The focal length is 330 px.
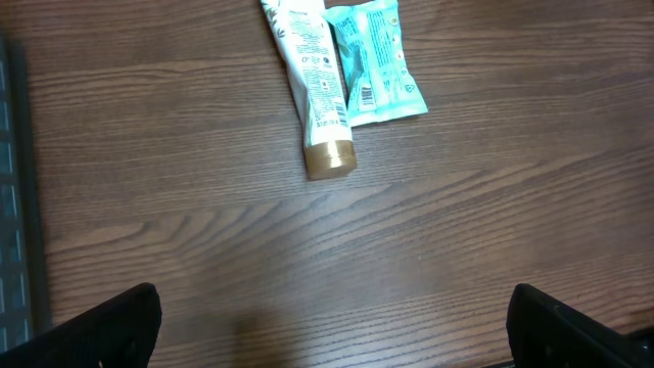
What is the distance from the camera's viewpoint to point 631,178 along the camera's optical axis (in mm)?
387

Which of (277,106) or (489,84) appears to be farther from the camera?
(489,84)

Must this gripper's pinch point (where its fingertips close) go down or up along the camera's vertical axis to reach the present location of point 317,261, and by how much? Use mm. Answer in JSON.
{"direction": "down", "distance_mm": 44}

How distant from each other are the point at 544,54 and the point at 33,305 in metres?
0.584

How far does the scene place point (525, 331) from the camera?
80 millimetres

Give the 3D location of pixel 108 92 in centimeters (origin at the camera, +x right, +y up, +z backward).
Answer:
(-22.4, 9.4, -33.5)

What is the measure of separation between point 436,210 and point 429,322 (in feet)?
0.387

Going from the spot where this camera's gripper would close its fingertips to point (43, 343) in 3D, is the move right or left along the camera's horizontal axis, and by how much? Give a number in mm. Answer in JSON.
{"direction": "left", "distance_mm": 54}

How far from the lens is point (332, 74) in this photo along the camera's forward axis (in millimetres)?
328

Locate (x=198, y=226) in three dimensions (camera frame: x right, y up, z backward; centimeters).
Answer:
(-12.9, -4.2, -33.0)

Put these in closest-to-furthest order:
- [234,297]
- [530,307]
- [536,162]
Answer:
[530,307] → [234,297] → [536,162]

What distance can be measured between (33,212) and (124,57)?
0.568ft

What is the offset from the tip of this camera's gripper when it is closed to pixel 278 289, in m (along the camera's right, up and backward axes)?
(-0.049, -0.072, -0.237)

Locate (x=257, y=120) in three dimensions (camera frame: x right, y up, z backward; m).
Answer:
(-0.075, 0.068, -0.348)

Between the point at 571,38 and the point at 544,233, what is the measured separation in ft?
0.788

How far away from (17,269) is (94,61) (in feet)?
0.679

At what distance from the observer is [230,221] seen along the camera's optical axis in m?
0.334

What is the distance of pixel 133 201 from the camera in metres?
0.326

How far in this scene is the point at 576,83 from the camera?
1.288 feet

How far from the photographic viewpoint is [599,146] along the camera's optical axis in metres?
0.387

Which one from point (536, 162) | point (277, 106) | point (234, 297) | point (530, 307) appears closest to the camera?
point (530, 307)

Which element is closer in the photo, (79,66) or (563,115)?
(79,66)

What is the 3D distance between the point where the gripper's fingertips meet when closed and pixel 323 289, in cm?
25.3

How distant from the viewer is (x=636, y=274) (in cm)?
37.5

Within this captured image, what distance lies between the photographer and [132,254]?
1.054 feet

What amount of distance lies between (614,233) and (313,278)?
349 mm

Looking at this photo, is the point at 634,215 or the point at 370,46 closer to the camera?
the point at 370,46
